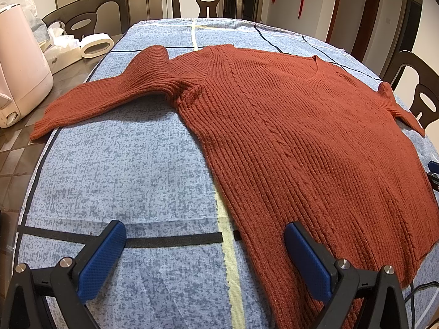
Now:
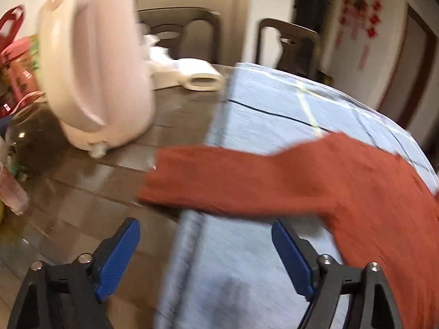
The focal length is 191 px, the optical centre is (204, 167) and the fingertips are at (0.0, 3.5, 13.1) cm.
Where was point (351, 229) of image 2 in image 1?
[205, 105]
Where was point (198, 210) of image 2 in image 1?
[58, 128]
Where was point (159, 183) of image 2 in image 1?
[42, 123]
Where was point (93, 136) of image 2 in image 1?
[6, 110]
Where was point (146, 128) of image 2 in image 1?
[46, 95]
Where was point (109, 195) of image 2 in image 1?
[16, 146]
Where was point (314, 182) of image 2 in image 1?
[145, 73]
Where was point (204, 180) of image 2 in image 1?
[66, 107]
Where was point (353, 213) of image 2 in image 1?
[210, 92]
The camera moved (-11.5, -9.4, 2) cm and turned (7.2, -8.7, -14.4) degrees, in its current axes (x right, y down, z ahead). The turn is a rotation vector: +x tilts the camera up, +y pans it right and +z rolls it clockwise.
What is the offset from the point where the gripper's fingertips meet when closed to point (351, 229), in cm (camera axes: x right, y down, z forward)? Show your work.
Same point in image 1: (205, 105)
Lens distortion: too large to triangulate
Depth by eye ≈ 14.9 cm
Right of the camera ≈ 15.4 cm
Down from the camera ≈ 6.5 cm
From the fingertips = (right, down, depth) - fingertips = (15.4, 6.5, 14.9) - (0.0, 3.5, 13.1) = (15.4, 3.0, 1.8) cm
Between the fingers? no
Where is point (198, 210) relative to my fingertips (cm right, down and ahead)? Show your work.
Same point in image 1: (58, 128)
Lens distortion: too large to triangulate
Depth by eye ≈ 16.8 cm
Right of the camera = (x - centre x) * depth / focal length = (198 - 204) * 16.8 / 191 = -0.5 cm
Down from the camera = (y - centre y) * depth / focal length = (210 - 167) * 16.8 / 191 = 3.8 cm
From the fingertips = (right, down, depth) - fingertips = (-0.5, 3.8, 16.8) - (0.0, 3.5, 13.1) = (-0.5, 0.3, 3.7) cm
Between the fingers? no
